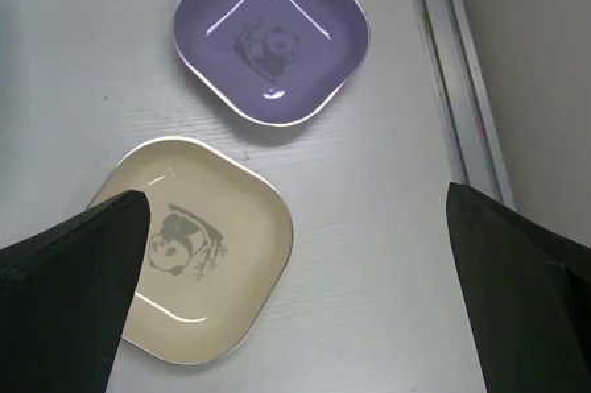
- Suppose you trimmed away the left half of the picture. Would most of the metal track at pixel 438,23 remain?
- Yes
- Suppose a fan blew on the cream plate at pixel 201,253 from the side that faces the centre of the picture. Which way would it get pushed, right or left?
- Left
- To extend this photo's scene beyond the metal track at pixel 438,23, continuing away from the gripper, should I add canvas on the left or right edge?
- Right
